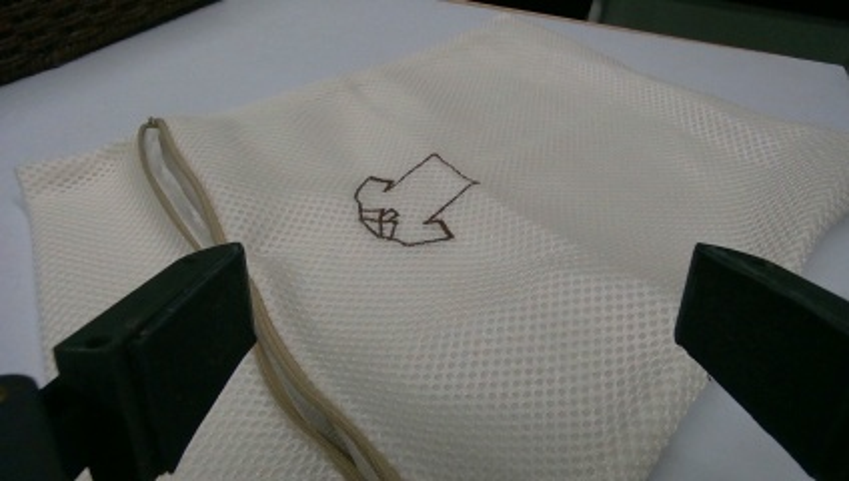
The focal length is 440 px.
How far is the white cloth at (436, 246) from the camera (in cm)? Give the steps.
True size: about 35.1 cm
Endpoints: (36, 243), (807, 250)
Size in the image = sqrt((807 - 36)^2 + (250 - 243)^2) = 771 px
Distance = focal length * true size / size in the image = 440 * 35.1 / 771 = 20.0 cm
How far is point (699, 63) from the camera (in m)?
0.35
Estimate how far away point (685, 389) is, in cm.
14.0
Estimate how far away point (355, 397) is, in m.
0.15
